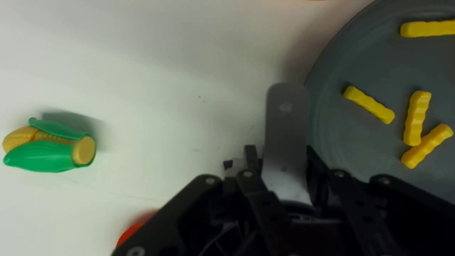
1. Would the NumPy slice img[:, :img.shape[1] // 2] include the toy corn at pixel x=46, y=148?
yes
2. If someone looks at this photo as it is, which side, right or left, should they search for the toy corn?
left
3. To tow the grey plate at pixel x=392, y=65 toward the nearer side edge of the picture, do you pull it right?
yes
